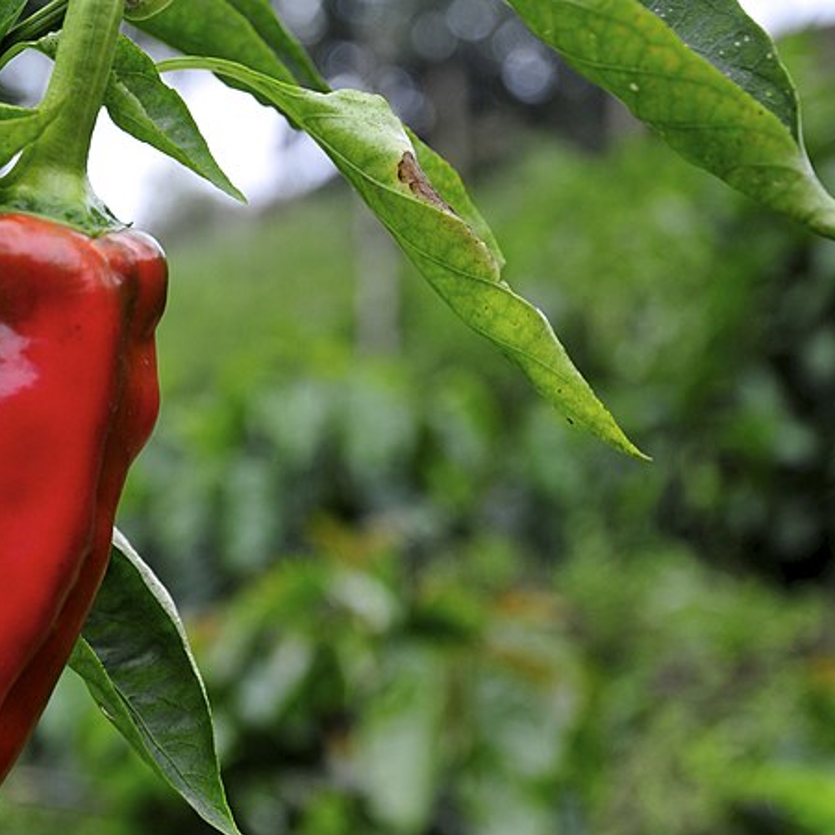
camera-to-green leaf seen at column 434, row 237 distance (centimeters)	51
